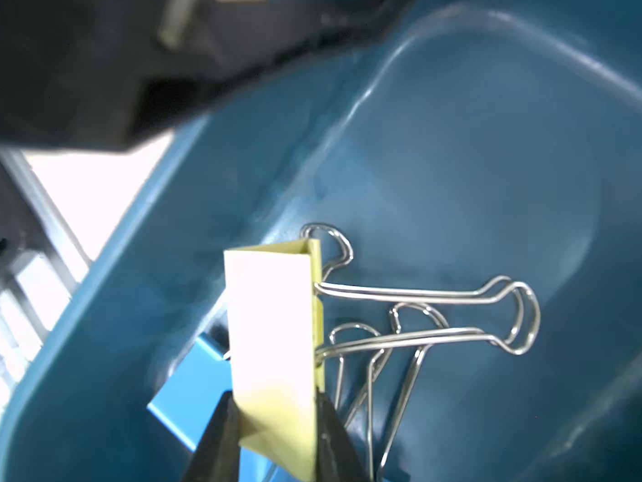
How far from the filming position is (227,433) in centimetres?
7.4

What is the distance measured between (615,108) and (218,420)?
0.160 m

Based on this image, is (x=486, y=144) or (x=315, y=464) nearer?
(x=315, y=464)

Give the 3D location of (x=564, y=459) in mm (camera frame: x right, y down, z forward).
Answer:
(85, 72, 124)

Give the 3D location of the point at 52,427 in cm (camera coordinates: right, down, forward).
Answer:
(-8.6, 5.6, 8.7)

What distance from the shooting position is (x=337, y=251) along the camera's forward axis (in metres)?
0.129

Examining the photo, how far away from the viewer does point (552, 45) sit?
12.3 centimetres

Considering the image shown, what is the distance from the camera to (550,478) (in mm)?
124

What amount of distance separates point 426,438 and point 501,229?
0.081 meters

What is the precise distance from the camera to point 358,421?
0.429 ft

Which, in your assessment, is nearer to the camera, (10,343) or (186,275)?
(186,275)

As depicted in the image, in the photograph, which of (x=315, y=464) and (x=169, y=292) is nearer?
(x=315, y=464)

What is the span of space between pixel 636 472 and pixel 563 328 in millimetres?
43

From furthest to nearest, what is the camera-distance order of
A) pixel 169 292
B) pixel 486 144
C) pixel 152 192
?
pixel 486 144 > pixel 169 292 > pixel 152 192

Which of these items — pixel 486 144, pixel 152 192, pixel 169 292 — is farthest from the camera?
pixel 486 144

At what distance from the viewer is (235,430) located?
78 mm

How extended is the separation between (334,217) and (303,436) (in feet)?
0.249

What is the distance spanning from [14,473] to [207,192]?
0.316 feet

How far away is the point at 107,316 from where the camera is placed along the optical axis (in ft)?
0.266

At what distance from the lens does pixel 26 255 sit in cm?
13.8

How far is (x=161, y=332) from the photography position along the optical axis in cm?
11.9

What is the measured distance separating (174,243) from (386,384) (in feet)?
0.321

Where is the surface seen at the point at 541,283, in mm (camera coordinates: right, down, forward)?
(78, 14, 125)
